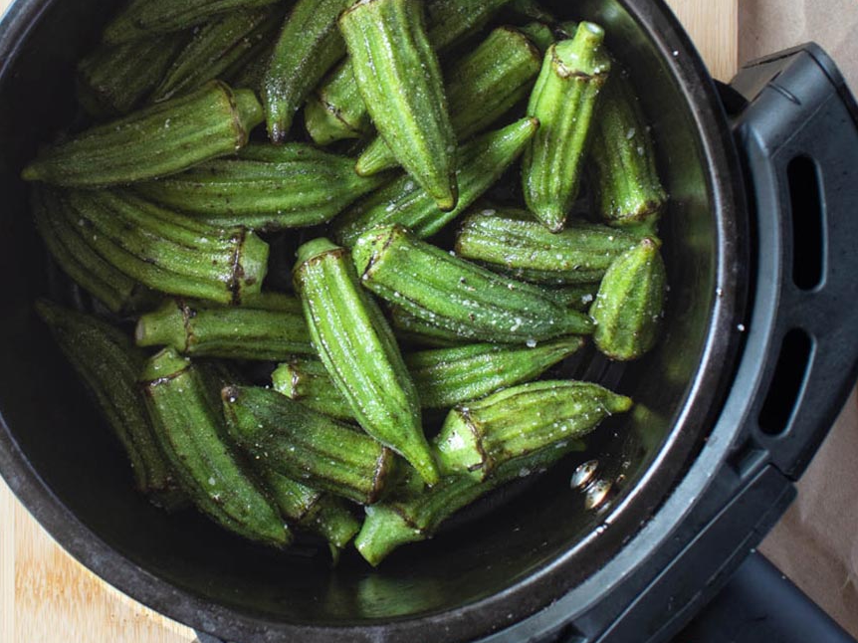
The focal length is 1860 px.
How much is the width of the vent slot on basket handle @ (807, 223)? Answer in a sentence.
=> Edge to edge, the vent slot on basket handle @ (807, 223) spans 0.4in.
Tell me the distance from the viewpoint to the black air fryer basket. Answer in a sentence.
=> Along the camera's viewing axis, the black air fryer basket is 21.2in out.
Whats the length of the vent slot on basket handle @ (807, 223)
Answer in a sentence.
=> Measured end to end, the vent slot on basket handle @ (807, 223) is approximately 1.5in.
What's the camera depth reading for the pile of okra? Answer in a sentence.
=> Along the camera's viewing axis, the pile of okra is 23.4in out.
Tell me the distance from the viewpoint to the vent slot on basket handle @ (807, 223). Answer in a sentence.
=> The z-distance from the camera to the vent slot on basket handle @ (807, 223) is 20.5in.
